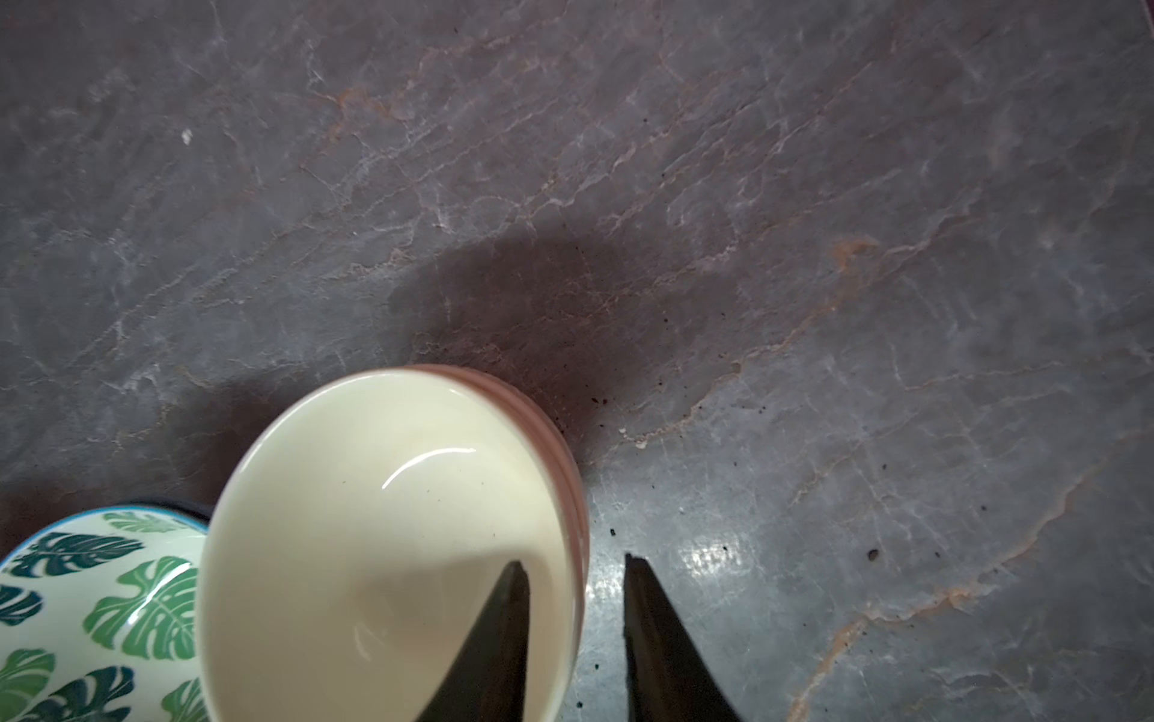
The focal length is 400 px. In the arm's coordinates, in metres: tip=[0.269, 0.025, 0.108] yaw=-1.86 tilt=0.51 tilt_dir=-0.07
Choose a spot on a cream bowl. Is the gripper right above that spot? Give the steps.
Cream bowl: pixel (410, 479)
Spot straight below the gripper: (597, 474)
Offset right in the picture ≈ -0.073 m
Offset up in the picture ≈ 0.004 m
Picture right, in the arm's axes = (cos(yaw), sin(yaw)) = (cos(-1.86), sin(-1.86)) = (-0.285, -0.958)
Picture up, in the arm's axes = (-sin(yaw), cos(yaw)) = (0.958, -0.285)
Move = offset right × picture right + offset up × picture up = -0.073 × (-0.285, -0.958) + 0.004 × (0.958, -0.285) = (0.025, 0.069) m
New position = tip + move = (0.269, 0.025) + (0.025, 0.069) = (0.294, 0.094) m
Distance to move = √(0.025² + 0.069²) = 0.073 m
Lined up (within 0.02 m)? 0.073 ≥ 0.02, so no
